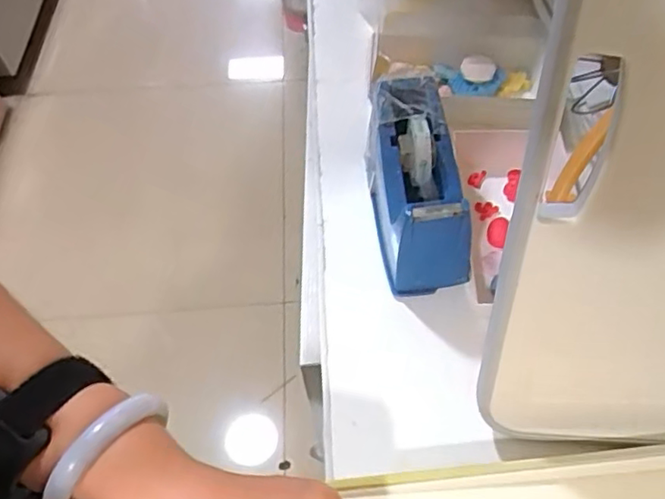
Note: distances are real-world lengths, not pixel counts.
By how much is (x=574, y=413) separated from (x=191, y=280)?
1.863 meters

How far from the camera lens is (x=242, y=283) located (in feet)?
6.868

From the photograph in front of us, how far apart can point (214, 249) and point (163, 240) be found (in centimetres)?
18.0

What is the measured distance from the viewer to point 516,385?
33.8 cm

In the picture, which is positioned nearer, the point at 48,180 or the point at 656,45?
the point at 656,45

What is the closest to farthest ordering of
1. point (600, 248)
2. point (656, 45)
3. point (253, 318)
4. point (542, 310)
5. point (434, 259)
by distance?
point (656, 45), point (600, 248), point (542, 310), point (434, 259), point (253, 318)

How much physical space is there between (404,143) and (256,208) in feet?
5.696

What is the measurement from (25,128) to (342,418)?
1960 mm

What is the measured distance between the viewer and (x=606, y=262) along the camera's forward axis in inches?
10.93

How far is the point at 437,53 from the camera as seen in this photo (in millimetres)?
562

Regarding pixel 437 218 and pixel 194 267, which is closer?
pixel 437 218

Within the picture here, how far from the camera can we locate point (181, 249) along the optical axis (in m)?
2.144

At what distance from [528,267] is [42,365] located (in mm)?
231

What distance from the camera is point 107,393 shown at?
295 mm

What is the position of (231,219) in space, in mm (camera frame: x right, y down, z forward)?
(-351, -105, 2148)

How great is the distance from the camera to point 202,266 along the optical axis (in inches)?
83.70

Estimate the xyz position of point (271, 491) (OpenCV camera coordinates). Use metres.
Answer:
(-0.027, 0.109, 0.275)

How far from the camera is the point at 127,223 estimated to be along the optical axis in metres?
2.124

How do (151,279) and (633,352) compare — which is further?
(151,279)

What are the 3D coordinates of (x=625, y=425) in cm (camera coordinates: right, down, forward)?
(17.5, 10.5, 35.1)

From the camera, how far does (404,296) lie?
427mm

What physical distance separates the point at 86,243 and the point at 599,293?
2.002 m

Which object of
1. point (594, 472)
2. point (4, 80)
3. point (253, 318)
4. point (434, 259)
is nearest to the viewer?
point (594, 472)
